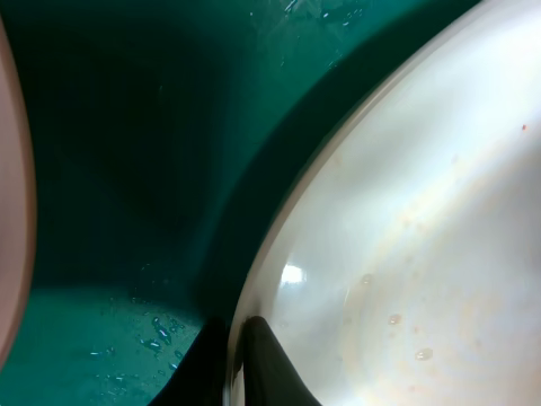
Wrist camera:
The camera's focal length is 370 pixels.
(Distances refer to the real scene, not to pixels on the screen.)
Quick check: how far is the spot at 275,160 from the spot at 503,91?
5.5 centimetres
i need the depth for the spot at 366,156
8.6 centimetres
Depth of the spot at 352,291 from the viewer?
9.9 centimetres
What depth does the camera see the spot at 503,91 at?
8.9 centimetres
Check whether the distance from the camera to the spot at 275,160 is below 15 centimetres. Write 1 for yes and 0 for no.
1
Quick one: depth of the spot at 478,303?
11.1 centimetres
Is the spot at 295,363 at less than 30 centimetres from the camera? Write 1 for yes and 0 for no.
1
